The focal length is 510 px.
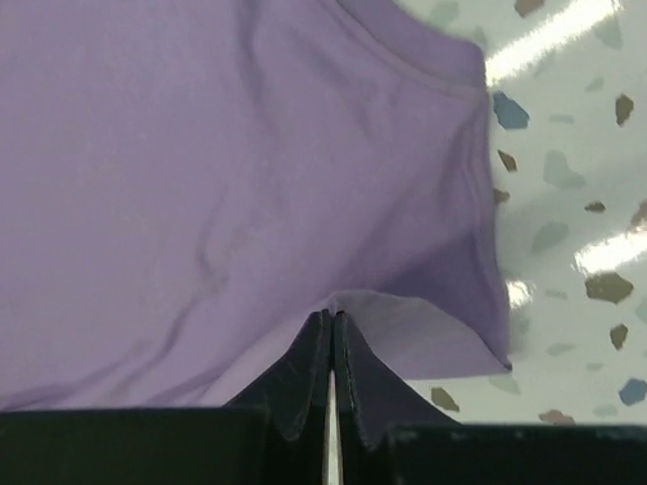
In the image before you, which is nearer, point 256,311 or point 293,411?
point 293,411

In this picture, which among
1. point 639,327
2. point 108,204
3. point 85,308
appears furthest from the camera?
point 85,308

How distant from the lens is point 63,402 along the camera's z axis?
0.410 meters

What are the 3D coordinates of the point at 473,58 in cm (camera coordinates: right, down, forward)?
(7.2, -8.8, 24.4)

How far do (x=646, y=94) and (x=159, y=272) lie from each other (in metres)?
0.294

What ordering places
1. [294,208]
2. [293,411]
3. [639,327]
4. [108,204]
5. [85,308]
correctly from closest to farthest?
[293,411] → [639,327] → [294,208] → [108,204] → [85,308]

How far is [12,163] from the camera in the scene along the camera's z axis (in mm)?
369

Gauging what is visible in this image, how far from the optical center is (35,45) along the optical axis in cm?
33.7

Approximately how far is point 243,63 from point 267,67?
1.5cm

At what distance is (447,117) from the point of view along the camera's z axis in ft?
0.833

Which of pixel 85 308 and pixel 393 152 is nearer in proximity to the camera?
pixel 393 152

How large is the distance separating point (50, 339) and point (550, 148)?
0.380m

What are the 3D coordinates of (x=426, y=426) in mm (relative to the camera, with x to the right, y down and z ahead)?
(7, 12, 33)

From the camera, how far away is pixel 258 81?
28.6 cm

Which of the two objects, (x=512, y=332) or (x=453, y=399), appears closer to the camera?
(x=512, y=332)

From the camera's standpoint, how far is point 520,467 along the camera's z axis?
1.21 inches

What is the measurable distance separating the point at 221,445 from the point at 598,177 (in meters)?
0.249

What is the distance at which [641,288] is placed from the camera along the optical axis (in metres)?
0.239

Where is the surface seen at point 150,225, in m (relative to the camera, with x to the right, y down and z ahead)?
(-0.114, -0.011, 0.336)

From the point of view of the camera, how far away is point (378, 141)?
0.885 feet

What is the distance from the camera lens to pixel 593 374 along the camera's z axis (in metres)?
0.256

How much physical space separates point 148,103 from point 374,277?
0.175 metres

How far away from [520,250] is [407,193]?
2.58 inches
